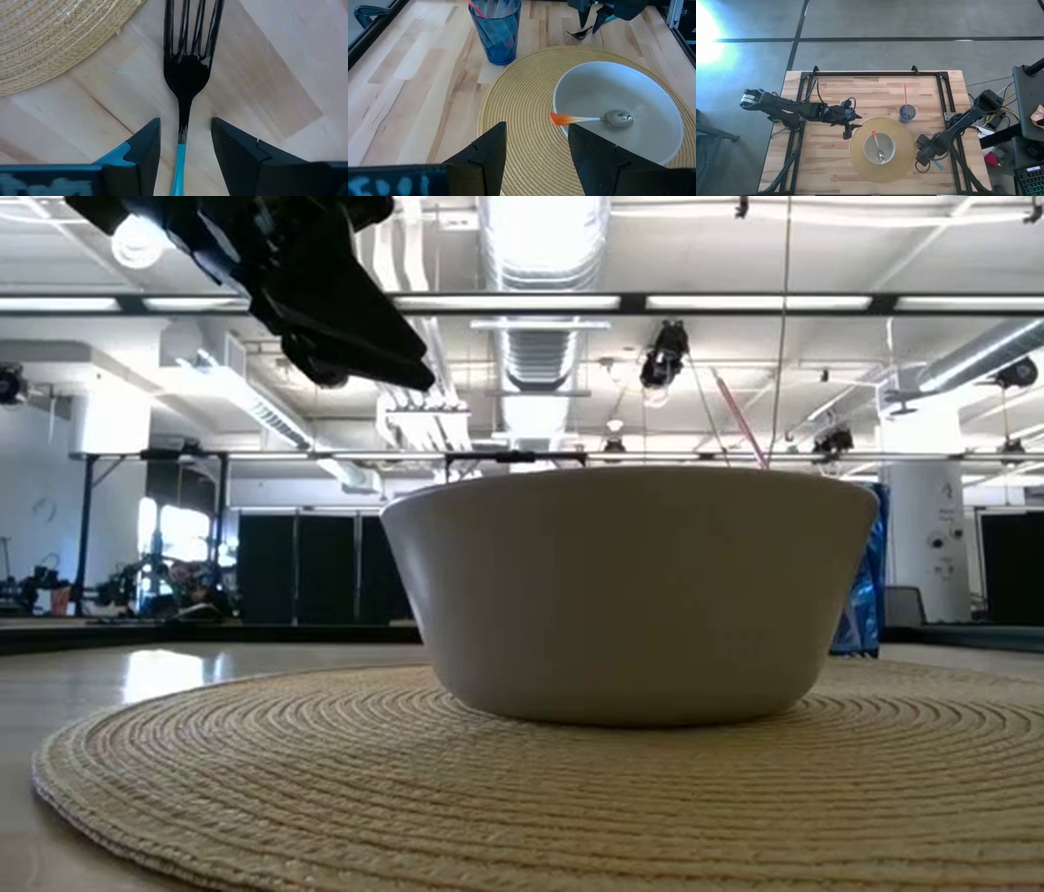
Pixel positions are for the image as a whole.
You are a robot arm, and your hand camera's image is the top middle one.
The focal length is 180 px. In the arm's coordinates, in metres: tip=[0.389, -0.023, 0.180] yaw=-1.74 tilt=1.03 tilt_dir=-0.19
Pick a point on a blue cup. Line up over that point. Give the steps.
Blue cup: at (496, 30)
Spot straight below the gripper: (528, 191)
Offset right in the image ≈ -0.054 m
Offset up in the image ≈ 0.222 m
Image right, in the arm's axes = (cos(yaw), sin(yaw)) = (cos(-1.74), sin(-1.74)) = (-0.168, -0.986)
Image up, in the arm's axes = (-sin(yaw), cos(yaw)) = (0.986, -0.168)
Move = offset right × image right + offset up × image up = -0.054 × (-0.168, -0.986) + 0.222 × (0.986, -0.168) = (0.228, 0.016) m
Goal = tip + move = (0.389, -0.023) + (0.228, 0.016) = (0.617, -0.007) m
Length of the move = √(0.228² + 0.016²) = 0.229 m
Lined up to begin with (within 0.02 m)? 0.229 ≥ 0.02, so no
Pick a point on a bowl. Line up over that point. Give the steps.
Bowl: at (652, 93)
Spot straight below the gripper: (528, 191)
Offset right in the image ≈ 0.190 m
Offset up in the image ≈ 0.122 m
Image right, in the arm's axes = (cos(yaw), sin(yaw)) = (cos(-1.74), sin(-1.74)) = (-0.168, -0.986)
Image up, in the arm's axes = (-sin(yaw), cos(yaw)) = (0.986, -0.168)
Move = offset right × image right + offset up × image up = 0.190 × (-0.168, -0.986) + 0.122 × (0.986, -0.168) = (0.088, -0.208) m
Goal = tip + move = (0.389, -0.023) + (0.088, -0.208) = (0.477, -0.231) m
Length of the move = √(0.088² + (-0.208)²) = 0.226 m
Lined up to begin with (within 0.02 m)? 0.226 ≥ 0.02, so no
